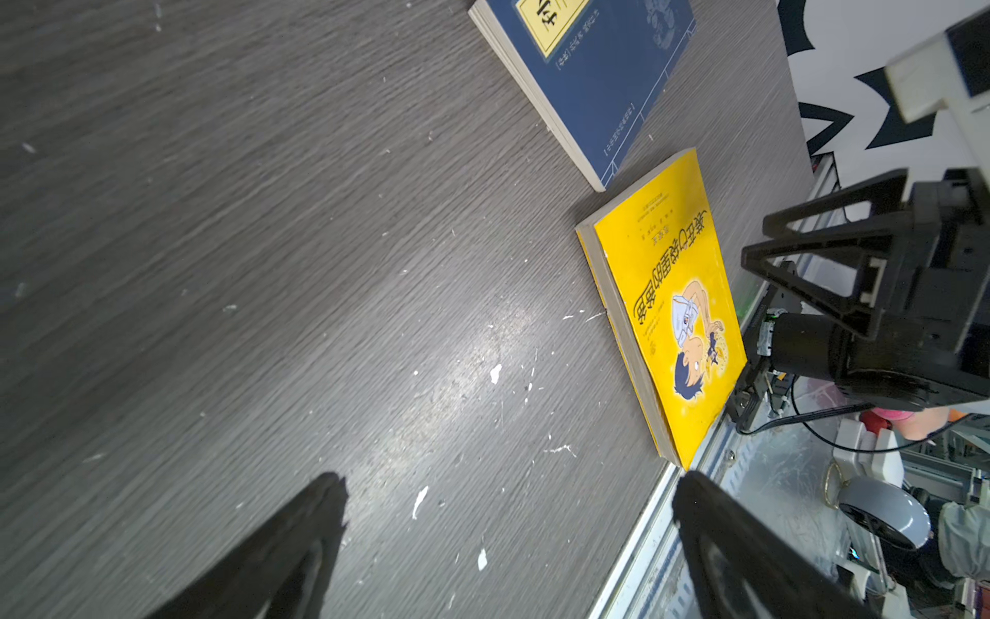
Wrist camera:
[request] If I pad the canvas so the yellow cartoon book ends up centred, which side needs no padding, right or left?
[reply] Left.
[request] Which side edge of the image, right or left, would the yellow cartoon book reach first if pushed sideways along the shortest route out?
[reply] Right.
